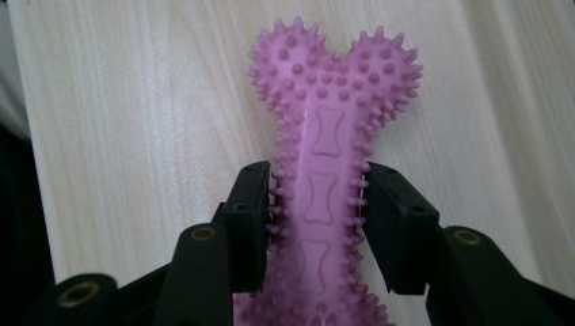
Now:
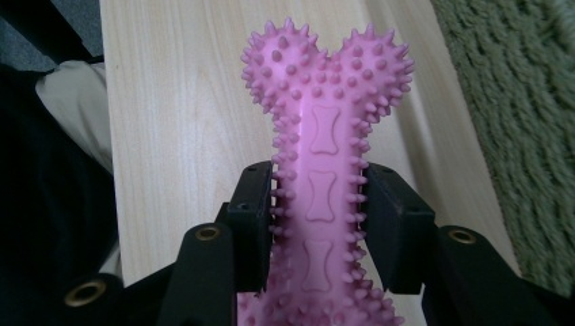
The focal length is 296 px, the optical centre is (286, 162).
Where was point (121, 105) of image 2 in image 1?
[43, 68]
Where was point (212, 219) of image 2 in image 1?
hidden
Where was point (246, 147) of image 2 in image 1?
[255, 139]
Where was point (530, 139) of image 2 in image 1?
out of view
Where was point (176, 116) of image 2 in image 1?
[139, 87]
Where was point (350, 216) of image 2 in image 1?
moved
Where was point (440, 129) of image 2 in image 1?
[551, 111]
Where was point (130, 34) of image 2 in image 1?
out of view
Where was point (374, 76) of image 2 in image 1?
moved
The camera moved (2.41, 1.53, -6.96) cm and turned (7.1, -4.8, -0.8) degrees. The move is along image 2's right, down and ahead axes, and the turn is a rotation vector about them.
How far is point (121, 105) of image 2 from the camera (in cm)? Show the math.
Same point in image 1: (43, 68)
Lens distortion: small
Without the rotation = (43, 68) rotated by (-7.1, 4.8, 0.8) degrees = (89, 109)
Shift in x = 89 - 121 = -32 px
Pixels from centre = 89 - 286 = -197 px
Depth = (focal length * move right - pixels from centre * move ahead) / shift = (296 * 2.41 - (-197) * (-6.96)) / (-32) = (713.36 - 1371.12) / (-32) = -657.76 / (-32) = 20.6 cm
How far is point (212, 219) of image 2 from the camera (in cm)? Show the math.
Same point in image 1: hidden, so can't triangulate
Depth by eye ≈ 18.4 cm
